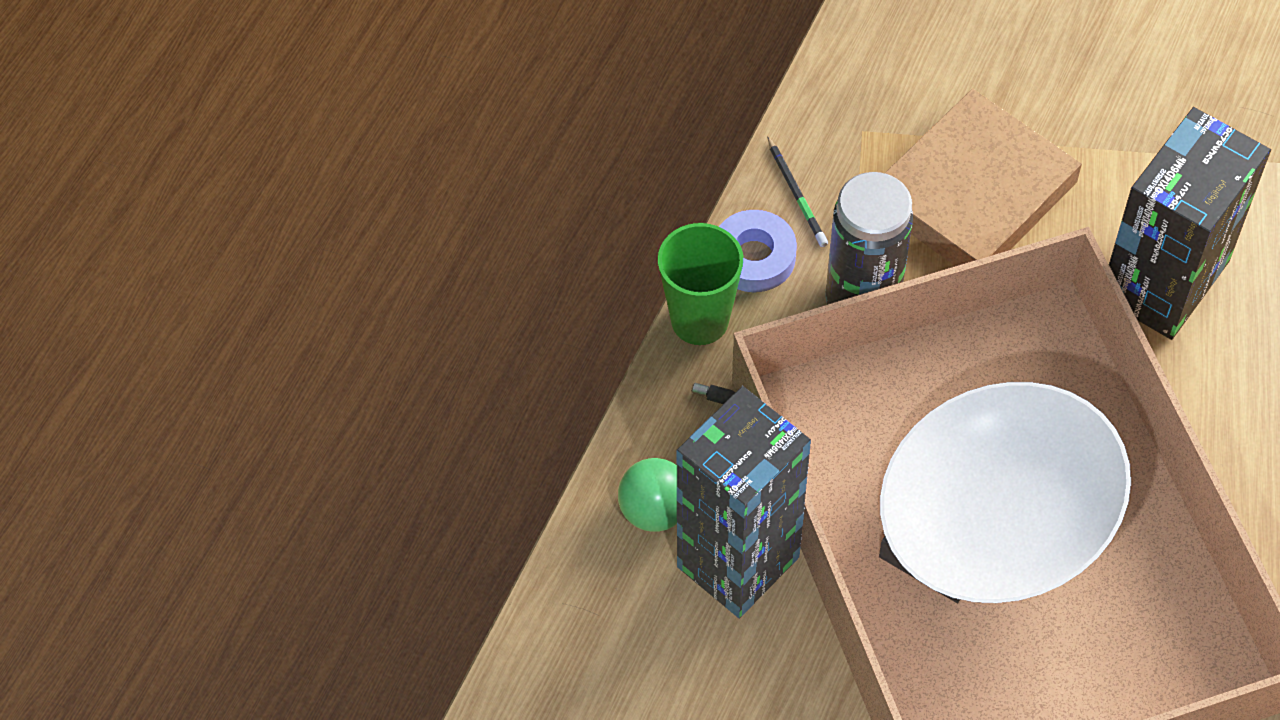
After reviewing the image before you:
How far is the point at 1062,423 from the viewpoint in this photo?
1.806 meters

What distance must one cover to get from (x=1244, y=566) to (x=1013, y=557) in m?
0.171

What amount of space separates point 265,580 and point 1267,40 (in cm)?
124.0

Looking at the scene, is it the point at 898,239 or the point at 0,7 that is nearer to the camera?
the point at 898,239

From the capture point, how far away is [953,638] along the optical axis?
1798 mm

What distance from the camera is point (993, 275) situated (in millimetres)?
1900

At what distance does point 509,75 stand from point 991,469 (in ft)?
4.349

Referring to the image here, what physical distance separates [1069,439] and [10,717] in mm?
1311

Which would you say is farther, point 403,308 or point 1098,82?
point 403,308

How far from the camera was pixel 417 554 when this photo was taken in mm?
2665

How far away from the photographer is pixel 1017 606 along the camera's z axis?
1810 millimetres

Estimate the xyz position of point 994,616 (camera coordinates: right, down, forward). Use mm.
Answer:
(269, 195, 1807)

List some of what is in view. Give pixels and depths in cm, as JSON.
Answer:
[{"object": "jar", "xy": [868, 236], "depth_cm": 181.9}]

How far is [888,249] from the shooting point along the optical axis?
1.833 meters

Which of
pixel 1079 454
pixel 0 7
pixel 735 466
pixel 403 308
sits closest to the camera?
pixel 735 466

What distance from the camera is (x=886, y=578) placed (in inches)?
71.80

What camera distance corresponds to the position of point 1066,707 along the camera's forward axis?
69.66 inches

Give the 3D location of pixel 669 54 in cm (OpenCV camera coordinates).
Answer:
(3.7, -38.6, 300.7)
